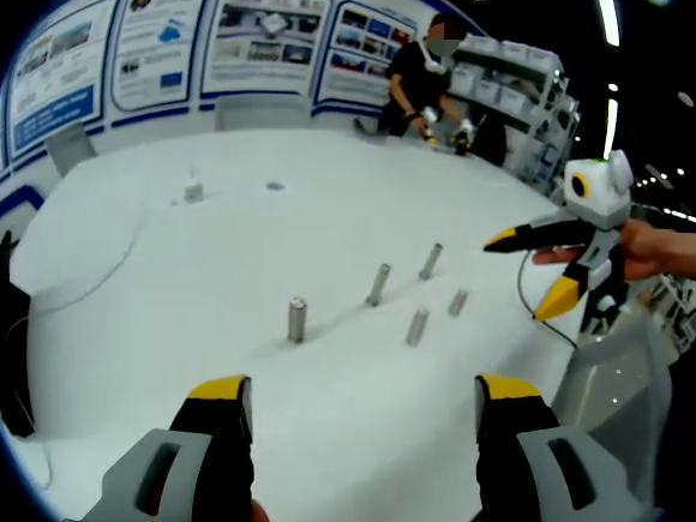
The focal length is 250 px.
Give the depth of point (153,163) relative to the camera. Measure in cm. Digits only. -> 51.2
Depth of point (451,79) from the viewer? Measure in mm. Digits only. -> 2123
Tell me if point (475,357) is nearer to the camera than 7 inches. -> No
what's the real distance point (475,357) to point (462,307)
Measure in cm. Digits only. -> 8.0
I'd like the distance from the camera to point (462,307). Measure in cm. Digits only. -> 32.5
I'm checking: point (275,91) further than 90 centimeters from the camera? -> Yes
